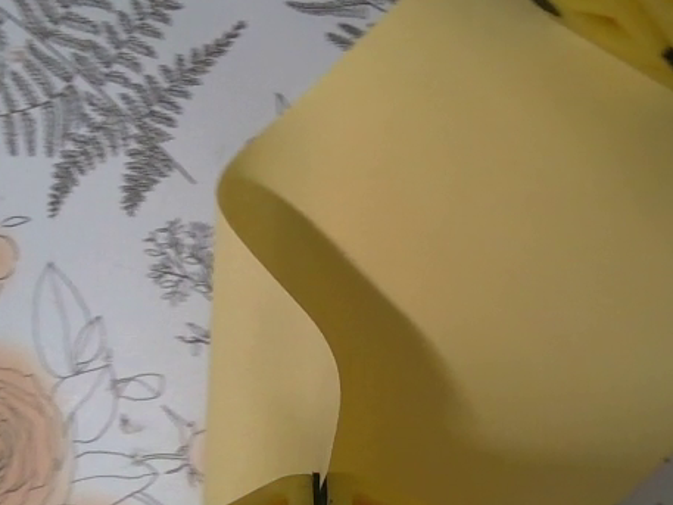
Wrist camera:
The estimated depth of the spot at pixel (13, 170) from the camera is 5 in.
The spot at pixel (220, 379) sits 5 in from the camera.
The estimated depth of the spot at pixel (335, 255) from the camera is 5 in.
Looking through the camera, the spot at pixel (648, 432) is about 4 in away.
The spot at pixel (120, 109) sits 5 in from the camera.
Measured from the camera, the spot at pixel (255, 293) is 5 in away.
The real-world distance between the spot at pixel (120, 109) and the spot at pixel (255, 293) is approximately 2 in.
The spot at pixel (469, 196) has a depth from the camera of 4 in.
